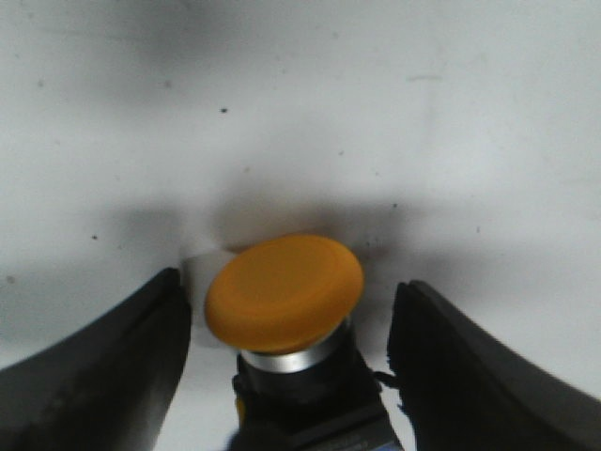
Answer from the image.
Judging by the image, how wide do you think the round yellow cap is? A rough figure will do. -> About 4 centimeters.
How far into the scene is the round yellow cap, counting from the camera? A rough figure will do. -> About 10 centimeters.
